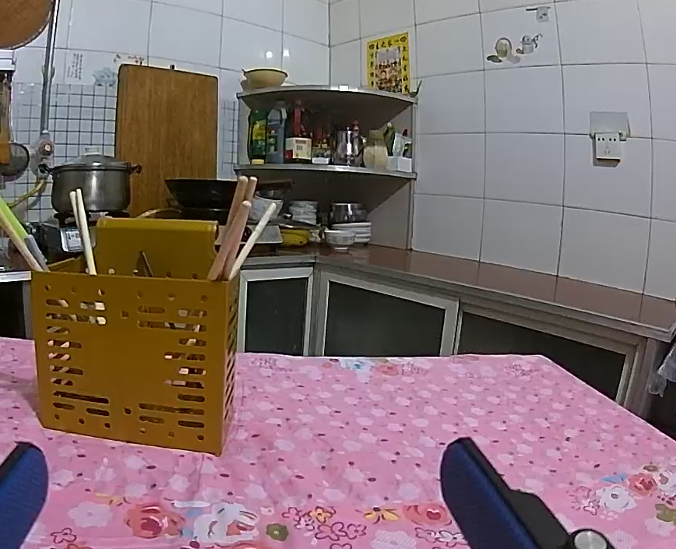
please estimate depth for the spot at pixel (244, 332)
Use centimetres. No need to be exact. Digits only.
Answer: 143
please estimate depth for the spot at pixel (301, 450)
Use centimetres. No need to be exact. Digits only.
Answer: 34
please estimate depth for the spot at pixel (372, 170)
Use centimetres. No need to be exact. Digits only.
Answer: 184
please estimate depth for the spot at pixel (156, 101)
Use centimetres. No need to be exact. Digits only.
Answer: 165
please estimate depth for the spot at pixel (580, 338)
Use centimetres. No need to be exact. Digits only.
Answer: 96
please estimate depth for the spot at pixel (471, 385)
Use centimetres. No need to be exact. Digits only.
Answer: 52
